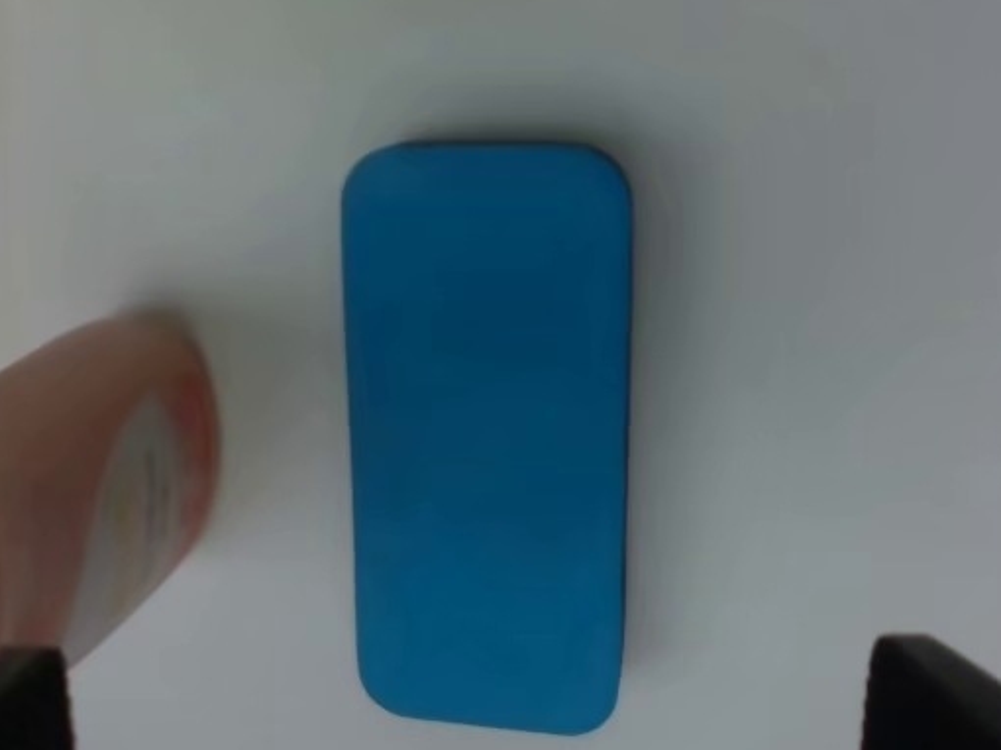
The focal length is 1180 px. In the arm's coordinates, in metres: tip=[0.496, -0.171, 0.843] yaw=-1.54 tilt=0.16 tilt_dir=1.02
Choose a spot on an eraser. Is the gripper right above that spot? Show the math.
Eraser: pixel (487, 428)
Going straight down, the gripper lands at: (528, 415)
Gap right in the picture ≈ -0.007 m
Gap up in the picture ≈ -0.003 m
Picture right, in the arm's axes = (cos(yaw), sin(yaw)) = (cos(-1.54), sin(-1.54)) = (0.031, -1.000)
Picture up, in the arm's axes = (-sin(yaw), cos(yaw)) = (1.000, 0.031)
Move = gap right × picture right + gap up × picture up = -0.007 × (0.031, -1.000) + (-0.003) × (1.000, 0.031) = (-0.003, 0.007) m
New position = tip + move = (0.496, -0.171) + (-0.003, 0.007) = (0.493, -0.164) m
Length of the move = √((-0.003)² + 0.007²) = 0.008 m
Lined up (within 0.02 m)? 0.008 < 0.02, so yes
